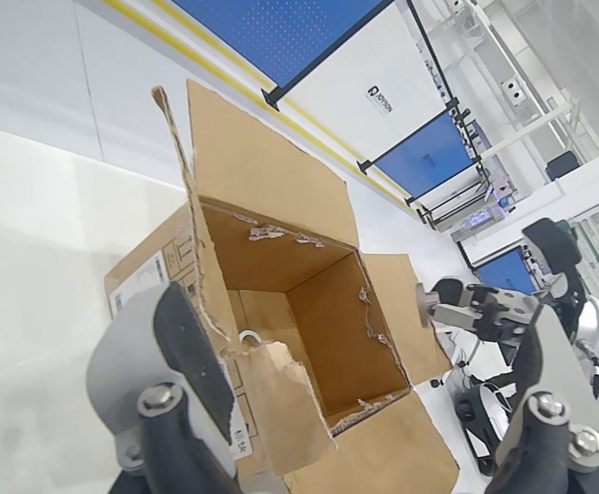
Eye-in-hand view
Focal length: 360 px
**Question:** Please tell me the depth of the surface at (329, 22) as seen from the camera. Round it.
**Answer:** It's 8 feet away.

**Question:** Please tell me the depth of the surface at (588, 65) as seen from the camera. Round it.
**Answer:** It's 20 feet away.

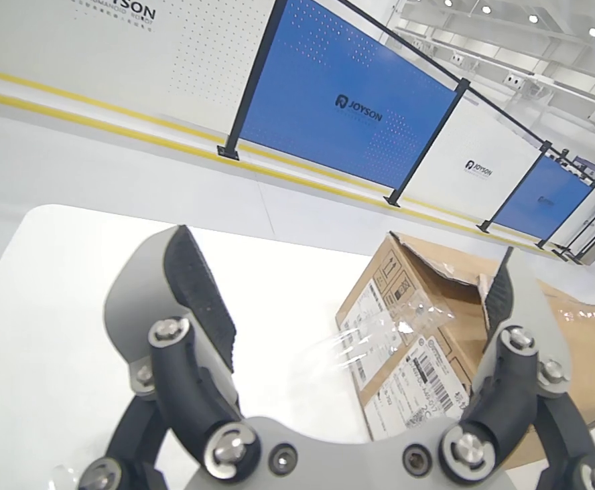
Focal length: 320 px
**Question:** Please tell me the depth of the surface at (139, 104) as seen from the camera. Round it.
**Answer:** It's 6 feet away.

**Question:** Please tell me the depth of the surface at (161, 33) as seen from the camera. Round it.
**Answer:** It's 6 feet away.

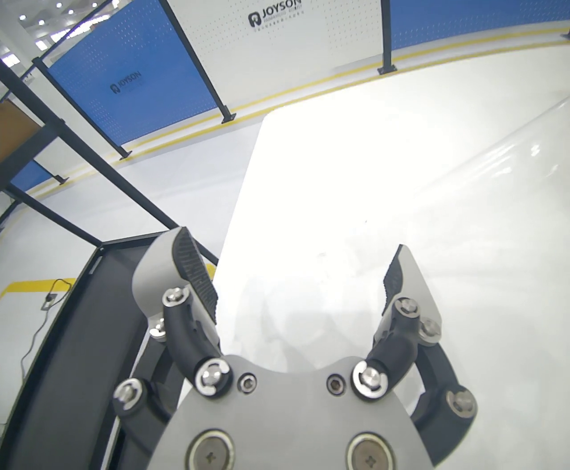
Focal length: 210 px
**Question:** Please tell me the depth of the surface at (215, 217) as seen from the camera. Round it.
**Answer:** It's 4 feet away.

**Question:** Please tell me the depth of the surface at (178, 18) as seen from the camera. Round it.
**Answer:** It's 5 feet away.

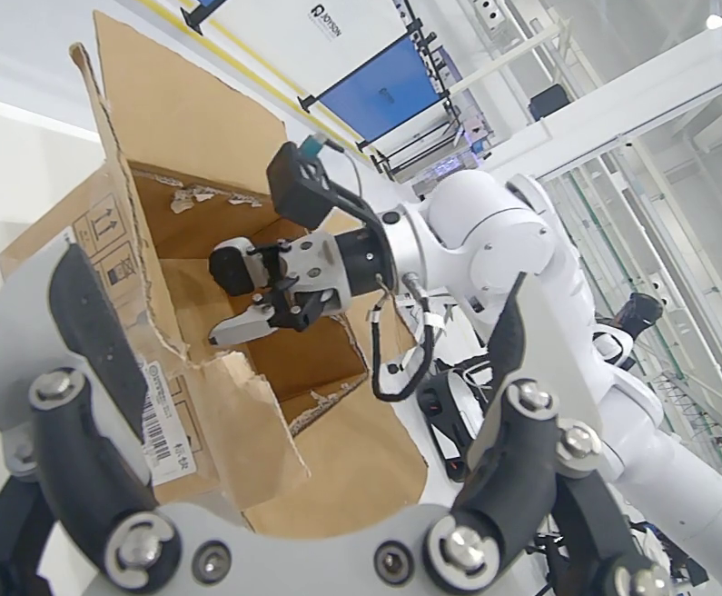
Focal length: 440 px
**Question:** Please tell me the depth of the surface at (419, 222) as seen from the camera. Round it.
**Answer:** It's 1 foot away.

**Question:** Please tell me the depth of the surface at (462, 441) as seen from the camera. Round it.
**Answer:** It's 9 feet away.

